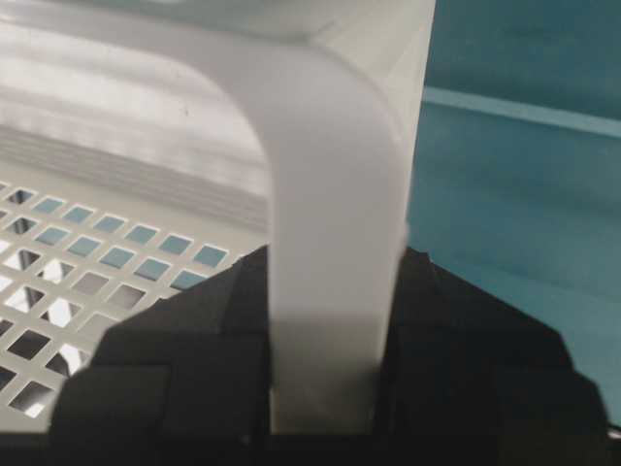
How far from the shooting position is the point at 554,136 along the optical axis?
50.5cm

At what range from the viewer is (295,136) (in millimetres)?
84

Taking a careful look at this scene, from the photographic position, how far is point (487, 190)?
0.547m

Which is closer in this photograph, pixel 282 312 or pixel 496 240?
pixel 282 312

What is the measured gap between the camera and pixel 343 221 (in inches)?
3.50

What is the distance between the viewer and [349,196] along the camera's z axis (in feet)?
0.285

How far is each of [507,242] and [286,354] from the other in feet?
1.616

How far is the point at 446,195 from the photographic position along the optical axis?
562mm

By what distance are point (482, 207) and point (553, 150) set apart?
0.251 ft

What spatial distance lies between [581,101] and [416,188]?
0.501 feet

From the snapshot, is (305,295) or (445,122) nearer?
(305,295)

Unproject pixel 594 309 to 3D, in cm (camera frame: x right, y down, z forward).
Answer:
(25.3, 5.9, 55.5)

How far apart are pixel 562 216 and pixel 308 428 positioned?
477 millimetres

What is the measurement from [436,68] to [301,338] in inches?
18.05

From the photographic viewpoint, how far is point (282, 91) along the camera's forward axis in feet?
0.266

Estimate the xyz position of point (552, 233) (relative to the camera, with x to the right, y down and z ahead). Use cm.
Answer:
(21.1, -0.7, 54.1)

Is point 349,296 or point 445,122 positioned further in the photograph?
point 445,122

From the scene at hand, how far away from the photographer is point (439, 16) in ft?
1.635

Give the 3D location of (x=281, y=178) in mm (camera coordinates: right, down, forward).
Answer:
(-3, -9, 87)

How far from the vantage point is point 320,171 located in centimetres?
8.6
